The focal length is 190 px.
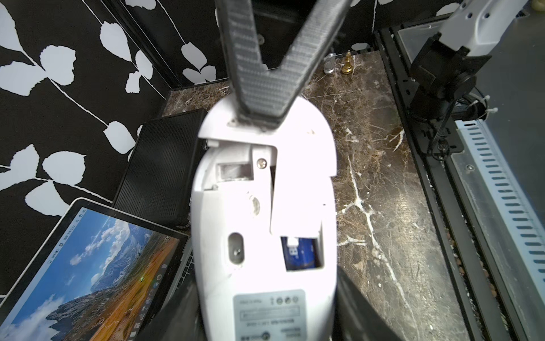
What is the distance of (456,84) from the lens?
0.292 m

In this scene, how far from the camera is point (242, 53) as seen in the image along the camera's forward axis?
0.065 m

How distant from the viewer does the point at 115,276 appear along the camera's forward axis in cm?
32.2

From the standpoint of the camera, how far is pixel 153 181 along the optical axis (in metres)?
0.448

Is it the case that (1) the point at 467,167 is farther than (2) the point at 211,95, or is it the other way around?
(2) the point at 211,95

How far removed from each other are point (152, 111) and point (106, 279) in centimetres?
52.6

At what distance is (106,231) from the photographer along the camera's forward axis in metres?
0.312

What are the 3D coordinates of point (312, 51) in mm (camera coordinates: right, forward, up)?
(15, 65, 37)

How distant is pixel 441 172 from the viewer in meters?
0.355

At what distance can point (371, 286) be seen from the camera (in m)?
0.307

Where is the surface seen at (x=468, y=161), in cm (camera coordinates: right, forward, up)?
(37.0, 35.1, 0.6)

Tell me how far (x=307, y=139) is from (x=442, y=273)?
373mm

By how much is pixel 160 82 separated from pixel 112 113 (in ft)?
0.770

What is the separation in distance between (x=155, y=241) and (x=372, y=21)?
2.545 feet

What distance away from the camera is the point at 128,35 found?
0.598 m

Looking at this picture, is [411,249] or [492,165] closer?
[411,249]

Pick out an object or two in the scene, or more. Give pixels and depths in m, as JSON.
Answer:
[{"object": "flat black ribbed case", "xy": [159, 168], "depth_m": 0.462}, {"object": "white wireless mouse", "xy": [259, 212], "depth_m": 0.071}, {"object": "blue battery", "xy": [300, 254], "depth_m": 0.072}]

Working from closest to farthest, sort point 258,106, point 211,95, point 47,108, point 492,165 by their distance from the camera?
point 258,106 < point 492,165 < point 47,108 < point 211,95
